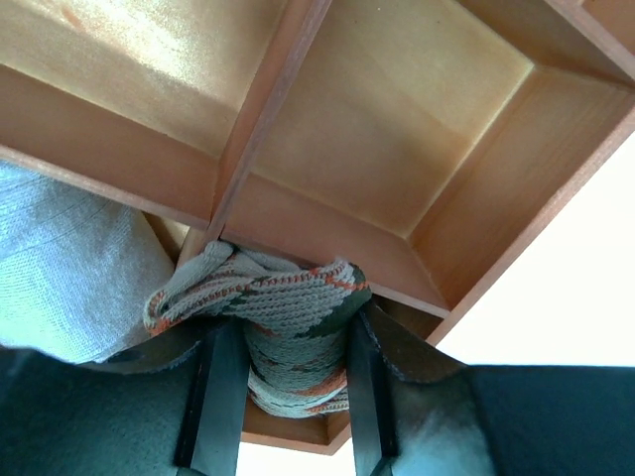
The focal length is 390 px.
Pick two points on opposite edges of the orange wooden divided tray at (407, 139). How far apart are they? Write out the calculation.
True span ≈ 14.3 cm
Edge pixels: (42, 172), (593, 172)
Span in pixels = 593 − 42 = 551 px
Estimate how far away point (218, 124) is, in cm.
13.1
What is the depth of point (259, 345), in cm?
11.2
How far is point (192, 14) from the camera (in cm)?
11.3
